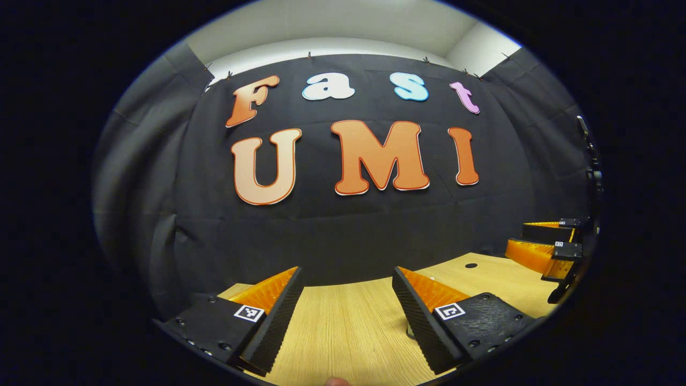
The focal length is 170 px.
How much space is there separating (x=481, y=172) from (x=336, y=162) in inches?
22.40

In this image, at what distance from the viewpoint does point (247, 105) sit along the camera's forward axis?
1.513 feet

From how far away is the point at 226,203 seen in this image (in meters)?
0.453

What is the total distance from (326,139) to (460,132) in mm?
508

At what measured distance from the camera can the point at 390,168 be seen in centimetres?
48.2

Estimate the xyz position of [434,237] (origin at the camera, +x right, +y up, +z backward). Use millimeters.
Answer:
(298, -150, -482)

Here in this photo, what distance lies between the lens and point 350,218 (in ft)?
1.582

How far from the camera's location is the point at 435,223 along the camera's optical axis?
1.595 feet

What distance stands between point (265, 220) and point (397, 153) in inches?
18.09

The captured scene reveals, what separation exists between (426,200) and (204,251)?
0.780 meters

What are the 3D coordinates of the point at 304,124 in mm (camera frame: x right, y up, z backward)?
(-119, 260, -486)

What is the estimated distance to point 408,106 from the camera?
0.506m

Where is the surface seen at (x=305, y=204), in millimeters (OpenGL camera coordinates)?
(-104, -24, -475)

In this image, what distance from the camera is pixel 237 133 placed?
0.453 metres

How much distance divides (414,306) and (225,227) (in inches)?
22.00

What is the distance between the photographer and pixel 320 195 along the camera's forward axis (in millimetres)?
479

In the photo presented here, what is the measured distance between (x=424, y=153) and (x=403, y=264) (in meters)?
0.407

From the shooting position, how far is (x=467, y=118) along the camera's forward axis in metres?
0.516
